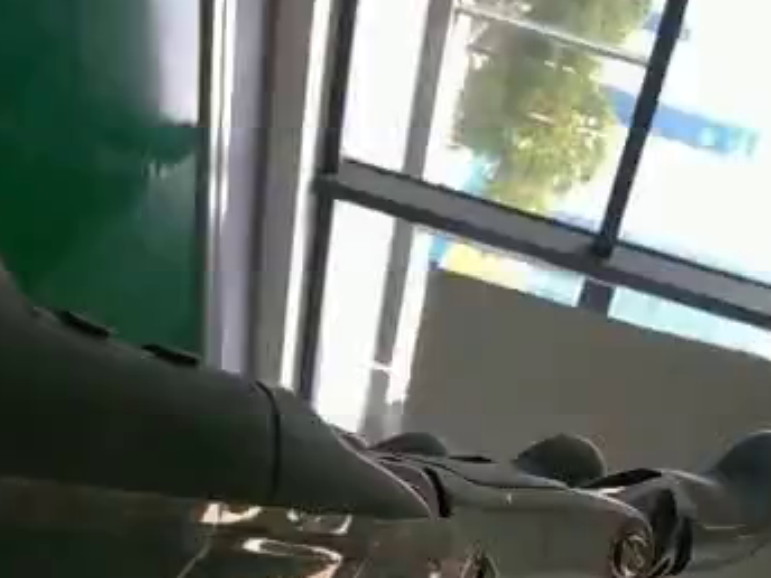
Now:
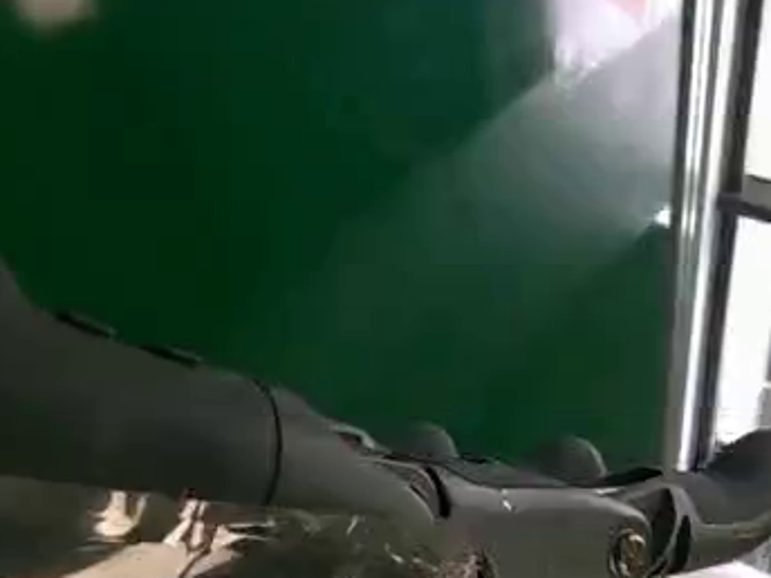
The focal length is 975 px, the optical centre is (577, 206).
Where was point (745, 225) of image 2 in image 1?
[340, 207]
